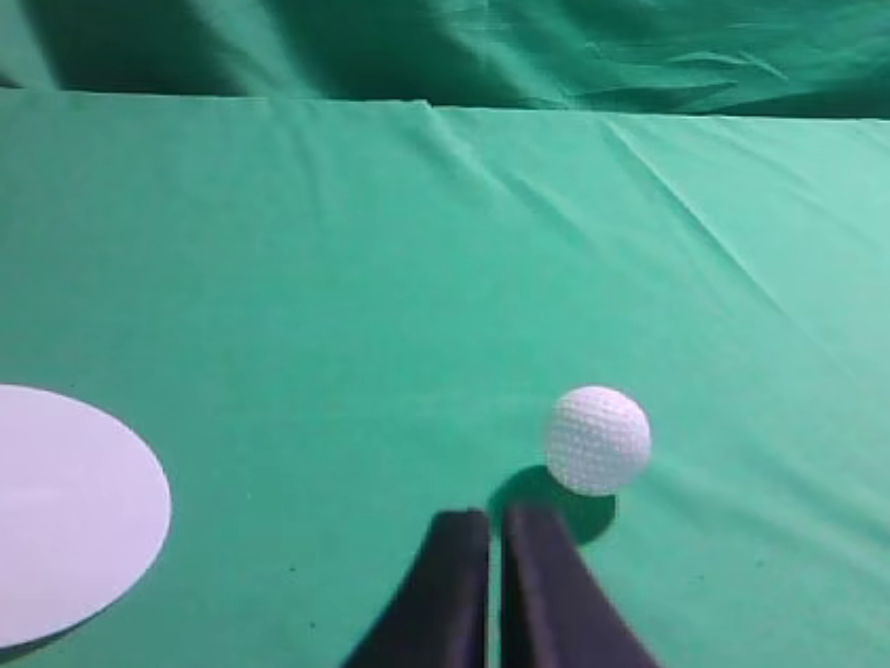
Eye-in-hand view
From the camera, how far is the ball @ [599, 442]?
The depth is 36.8 cm.
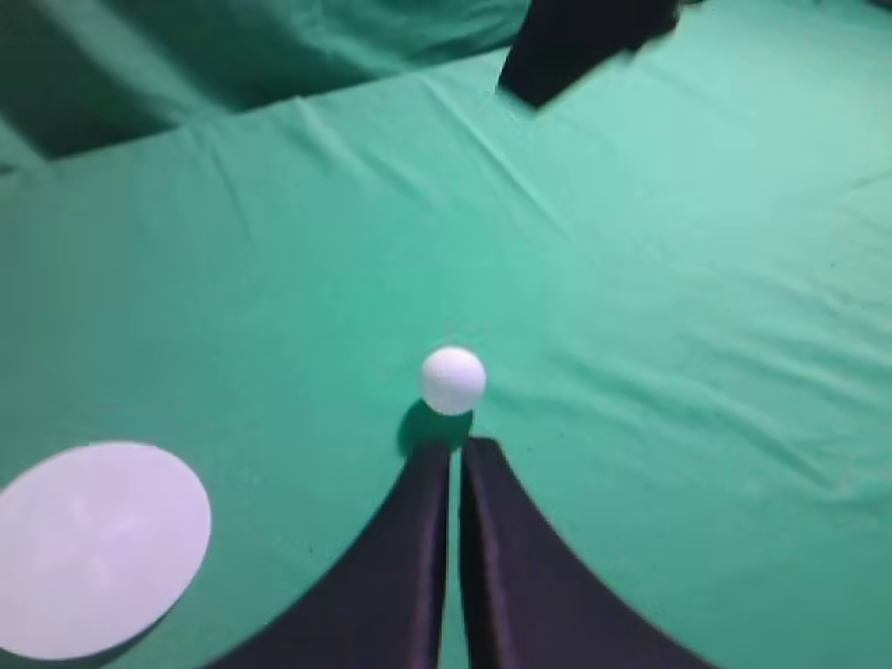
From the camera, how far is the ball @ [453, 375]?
The depth is 39.4 cm.
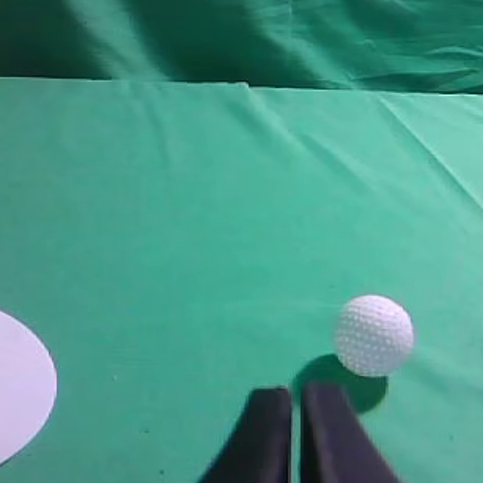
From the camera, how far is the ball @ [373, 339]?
The depth is 36.8 cm.
